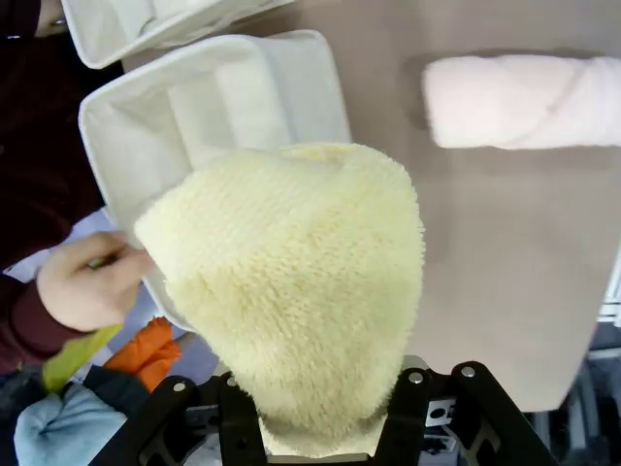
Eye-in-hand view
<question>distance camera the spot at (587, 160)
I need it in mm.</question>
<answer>Approximately 269 mm.</answer>
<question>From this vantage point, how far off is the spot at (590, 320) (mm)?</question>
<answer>It's roughly 350 mm from the lens.</answer>
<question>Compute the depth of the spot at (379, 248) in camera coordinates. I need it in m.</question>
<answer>I'd estimate 0.095 m.</answer>
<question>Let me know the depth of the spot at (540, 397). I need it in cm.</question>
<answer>About 44.3 cm.</answer>
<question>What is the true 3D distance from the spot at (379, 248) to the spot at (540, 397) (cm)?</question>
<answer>Approximately 55.9 cm.</answer>
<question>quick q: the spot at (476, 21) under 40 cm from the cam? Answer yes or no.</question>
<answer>Yes</answer>
